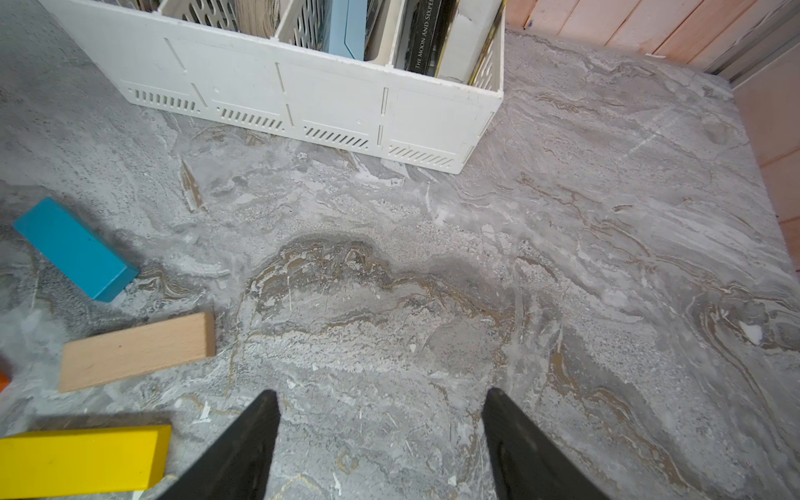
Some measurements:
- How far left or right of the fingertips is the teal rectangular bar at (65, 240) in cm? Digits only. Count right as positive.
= -24.6
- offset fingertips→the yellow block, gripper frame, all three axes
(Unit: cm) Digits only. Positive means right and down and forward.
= -18.0, 10.2, 3.6
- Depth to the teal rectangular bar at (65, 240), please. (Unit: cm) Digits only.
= 21.3
